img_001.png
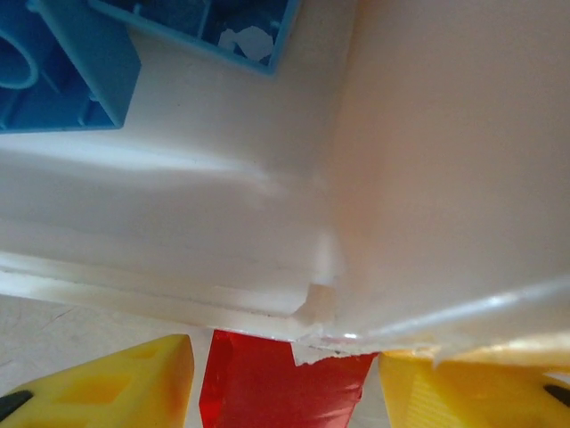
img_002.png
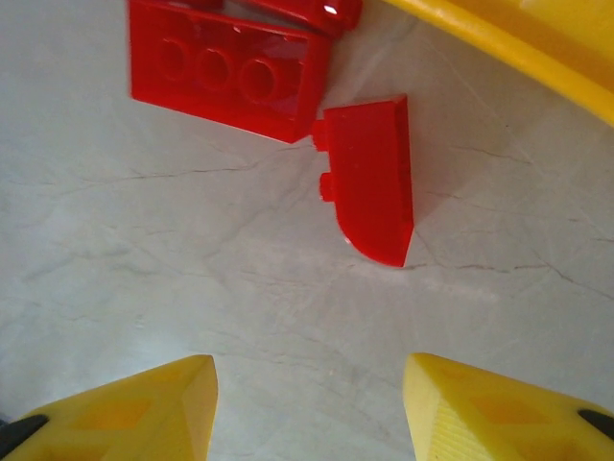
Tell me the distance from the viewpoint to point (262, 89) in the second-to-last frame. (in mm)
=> approx. 78 millimeters
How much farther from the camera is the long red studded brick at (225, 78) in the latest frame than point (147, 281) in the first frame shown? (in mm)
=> 56 millimeters
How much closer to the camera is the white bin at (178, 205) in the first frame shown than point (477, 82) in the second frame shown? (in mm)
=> 23 millimeters
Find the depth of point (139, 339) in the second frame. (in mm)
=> approx. 226 millimeters
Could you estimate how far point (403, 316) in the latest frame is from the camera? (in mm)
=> approx. 154 millimeters
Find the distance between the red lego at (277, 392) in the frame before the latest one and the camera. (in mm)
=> approx. 84 millimeters
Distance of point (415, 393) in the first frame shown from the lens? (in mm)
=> approx. 64 millimeters
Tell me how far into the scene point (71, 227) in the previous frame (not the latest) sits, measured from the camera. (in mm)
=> approx. 93 millimeters
